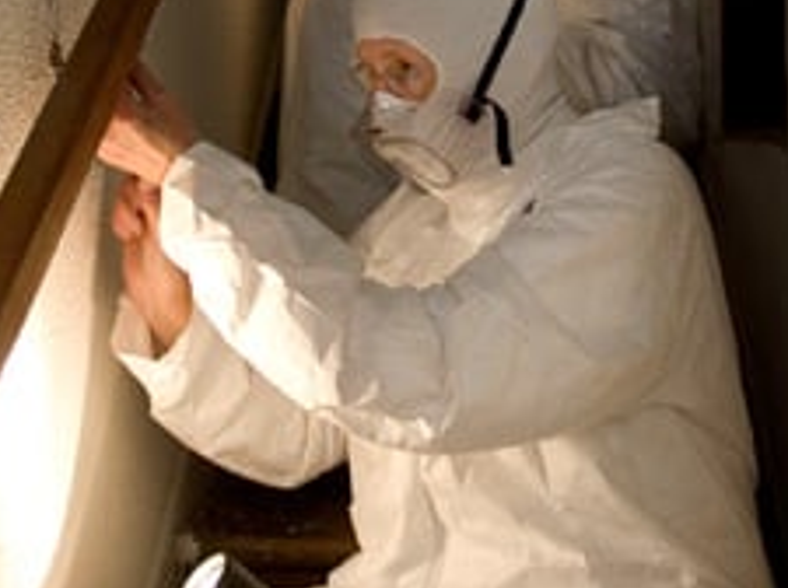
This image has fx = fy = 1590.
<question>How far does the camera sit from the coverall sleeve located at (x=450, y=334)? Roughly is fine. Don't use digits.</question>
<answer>One hundred forty-six centimetres</answer>
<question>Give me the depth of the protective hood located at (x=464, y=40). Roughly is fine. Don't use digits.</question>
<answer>One hundred sixty-seven centimetres</answer>
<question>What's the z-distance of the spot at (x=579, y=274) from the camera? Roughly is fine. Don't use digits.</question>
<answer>One hundred fifty centimetres</answer>
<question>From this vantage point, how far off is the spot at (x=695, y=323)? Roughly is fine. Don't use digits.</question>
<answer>One hundred sixty centimetres</answer>
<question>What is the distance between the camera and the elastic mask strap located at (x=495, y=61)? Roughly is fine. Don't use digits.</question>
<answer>One hundred sixty-nine centimetres</answer>
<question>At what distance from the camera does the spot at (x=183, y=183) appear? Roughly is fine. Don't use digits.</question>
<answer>One hundred fifty-two centimetres</answer>
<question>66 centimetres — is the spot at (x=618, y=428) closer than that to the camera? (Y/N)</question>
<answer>N</answer>
